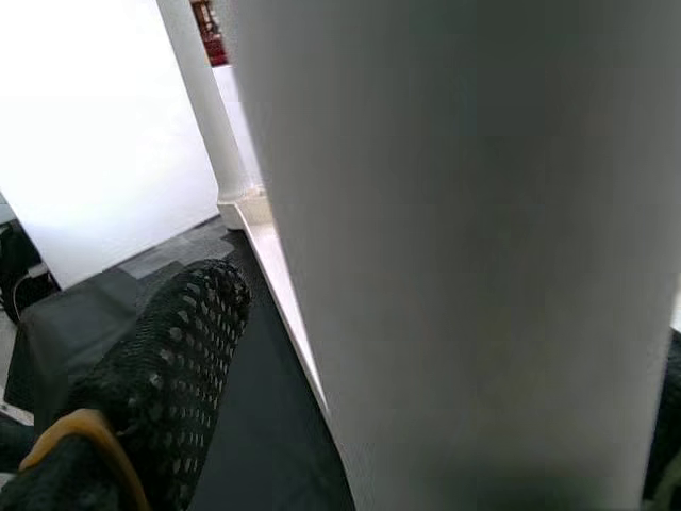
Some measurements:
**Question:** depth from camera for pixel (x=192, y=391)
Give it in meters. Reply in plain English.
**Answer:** The camera sees pixel (x=192, y=391) at a depth of 0.065m.

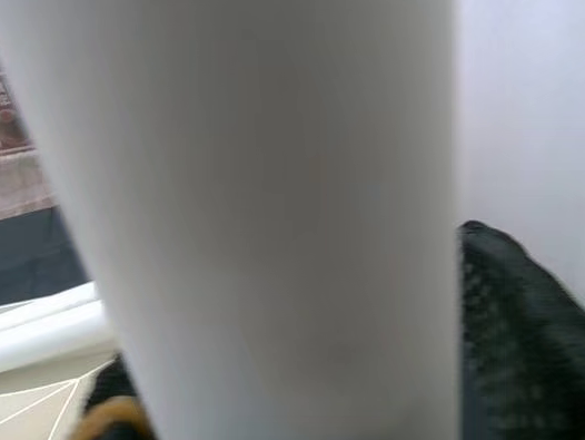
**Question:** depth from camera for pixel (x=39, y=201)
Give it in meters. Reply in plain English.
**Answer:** The camera sees pixel (x=39, y=201) at a depth of 1.007m.

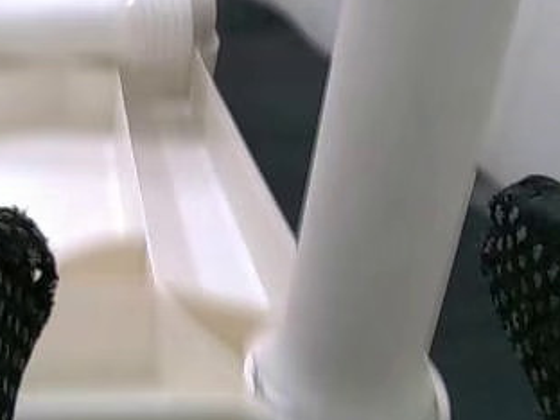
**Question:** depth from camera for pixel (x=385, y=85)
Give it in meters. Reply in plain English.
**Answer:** The camera sees pixel (x=385, y=85) at a depth of 0.180m.

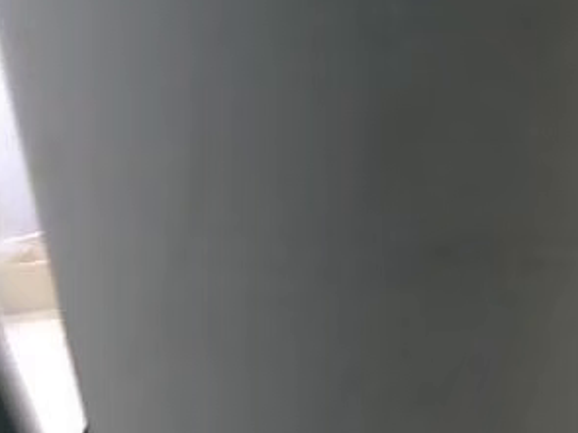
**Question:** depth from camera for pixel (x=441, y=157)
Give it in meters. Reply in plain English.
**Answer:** The camera sees pixel (x=441, y=157) at a depth of 0.043m.

